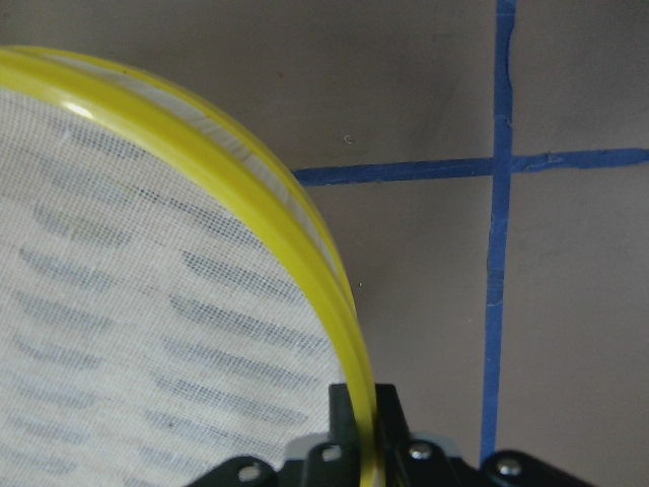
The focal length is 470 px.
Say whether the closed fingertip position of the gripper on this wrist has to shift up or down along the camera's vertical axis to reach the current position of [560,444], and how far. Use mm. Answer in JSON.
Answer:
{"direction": "down", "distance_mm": 78}

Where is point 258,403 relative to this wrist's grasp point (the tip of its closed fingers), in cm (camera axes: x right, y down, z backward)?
(-3.6, -0.2, -0.5)

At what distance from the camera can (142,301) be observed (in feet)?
0.511

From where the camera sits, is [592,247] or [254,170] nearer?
[254,170]

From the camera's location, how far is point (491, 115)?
254 millimetres

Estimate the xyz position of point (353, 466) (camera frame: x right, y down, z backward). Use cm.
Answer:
(0.6, 5.2, -11.0)

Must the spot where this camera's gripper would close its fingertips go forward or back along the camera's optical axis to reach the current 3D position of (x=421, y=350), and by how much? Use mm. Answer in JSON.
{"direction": "forward", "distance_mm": 138}

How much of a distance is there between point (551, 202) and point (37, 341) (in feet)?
0.841

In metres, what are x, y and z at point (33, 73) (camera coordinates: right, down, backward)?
(-0.064, -0.037, -0.103)

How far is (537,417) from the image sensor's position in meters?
0.311

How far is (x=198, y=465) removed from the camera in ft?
0.577

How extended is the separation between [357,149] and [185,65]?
0.102 metres

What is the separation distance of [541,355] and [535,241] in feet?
0.250

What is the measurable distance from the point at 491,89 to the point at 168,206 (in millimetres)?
186

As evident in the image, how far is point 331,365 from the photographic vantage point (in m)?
0.157

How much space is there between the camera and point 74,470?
18.1 centimetres

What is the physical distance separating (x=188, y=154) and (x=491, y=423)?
0.287 m

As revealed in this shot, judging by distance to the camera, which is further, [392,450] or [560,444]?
[560,444]

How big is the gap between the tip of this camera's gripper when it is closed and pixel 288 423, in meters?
0.027

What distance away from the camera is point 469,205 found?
0.269 metres

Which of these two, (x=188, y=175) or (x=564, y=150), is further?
(x=564, y=150)

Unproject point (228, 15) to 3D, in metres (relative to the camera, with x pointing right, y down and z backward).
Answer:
(-0.050, -0.117, -0.242)

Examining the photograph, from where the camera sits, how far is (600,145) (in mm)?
257

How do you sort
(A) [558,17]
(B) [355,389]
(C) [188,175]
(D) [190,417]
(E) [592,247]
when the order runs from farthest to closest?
(E) [592,247]
(A) [558,17]
(D) [190,417]
(B) [355,389]
(C) [188,175]

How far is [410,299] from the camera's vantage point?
28.8 centimetres

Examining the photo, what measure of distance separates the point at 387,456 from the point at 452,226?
174 mm

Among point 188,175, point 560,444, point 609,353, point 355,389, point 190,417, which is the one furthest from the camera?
point 560,444
